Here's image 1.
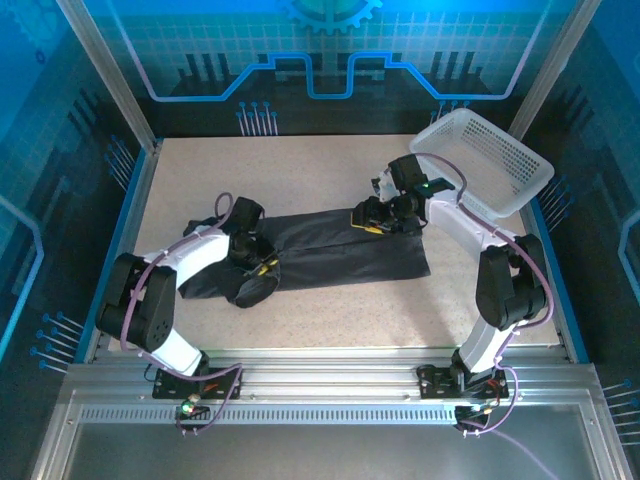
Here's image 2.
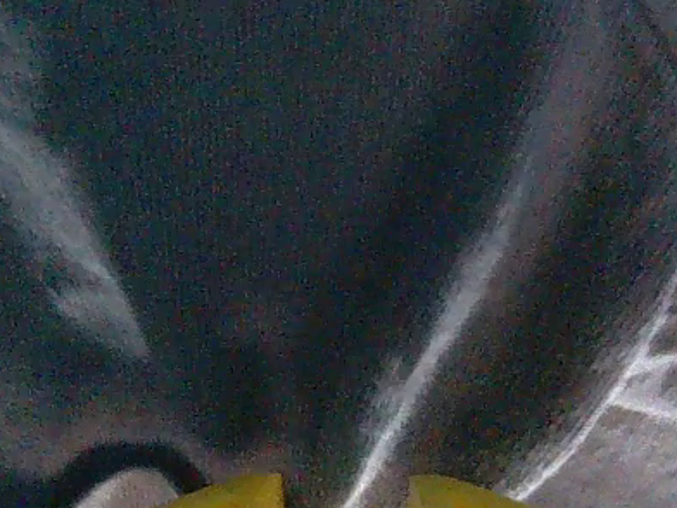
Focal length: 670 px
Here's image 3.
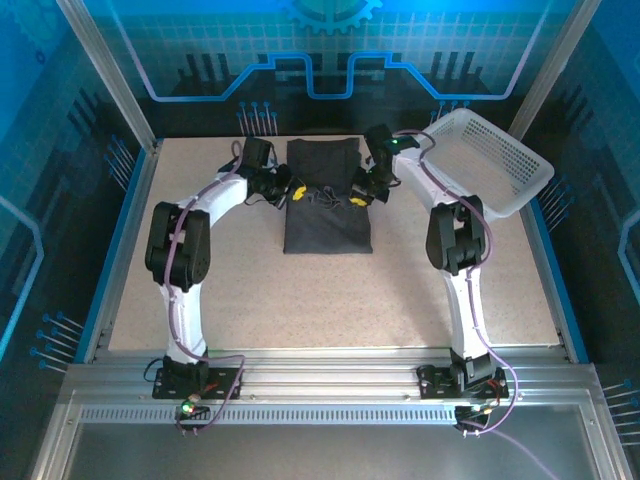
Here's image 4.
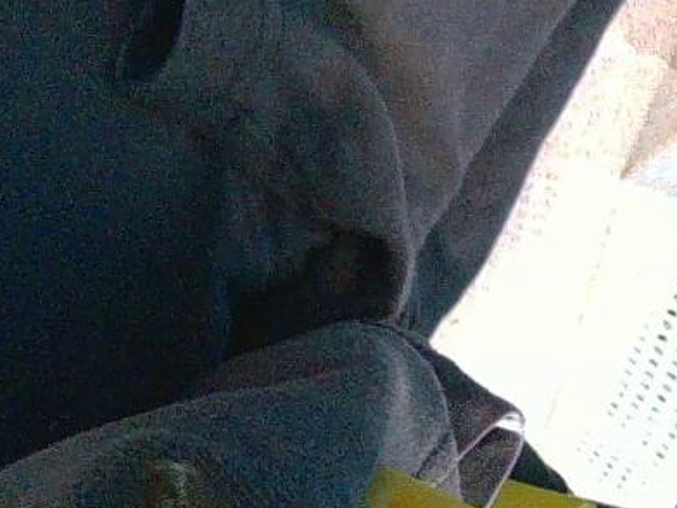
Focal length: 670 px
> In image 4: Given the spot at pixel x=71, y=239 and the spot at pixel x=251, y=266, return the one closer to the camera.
The spot at pixel x=71, y=239.
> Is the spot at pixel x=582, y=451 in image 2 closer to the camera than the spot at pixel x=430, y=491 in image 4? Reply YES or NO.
NO.
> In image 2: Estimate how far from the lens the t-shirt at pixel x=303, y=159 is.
Around 3.7 inches.
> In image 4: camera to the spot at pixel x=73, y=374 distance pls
Around 6.4 inches.
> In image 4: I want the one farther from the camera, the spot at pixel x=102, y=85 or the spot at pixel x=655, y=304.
The spot at pixel x=655, y=304.
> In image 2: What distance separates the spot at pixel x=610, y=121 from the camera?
Around 3.8 inches.
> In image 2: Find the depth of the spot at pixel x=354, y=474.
Around 4.1 inches.
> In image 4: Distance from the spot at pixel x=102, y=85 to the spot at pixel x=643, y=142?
Around 14.8 inches.
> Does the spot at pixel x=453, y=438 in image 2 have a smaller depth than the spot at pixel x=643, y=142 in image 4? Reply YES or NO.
YES.
